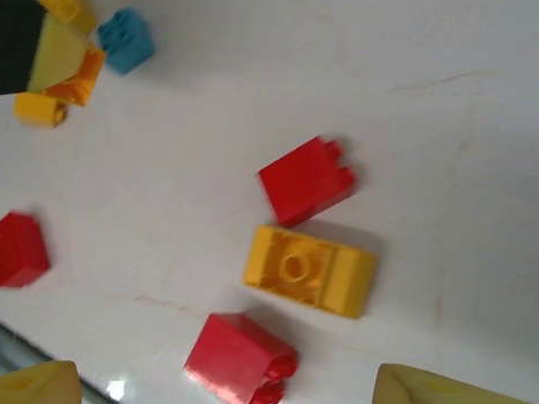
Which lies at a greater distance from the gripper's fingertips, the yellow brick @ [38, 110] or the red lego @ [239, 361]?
yellow brick
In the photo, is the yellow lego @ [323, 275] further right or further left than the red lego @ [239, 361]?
right
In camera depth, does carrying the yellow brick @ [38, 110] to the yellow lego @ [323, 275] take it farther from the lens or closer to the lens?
closer
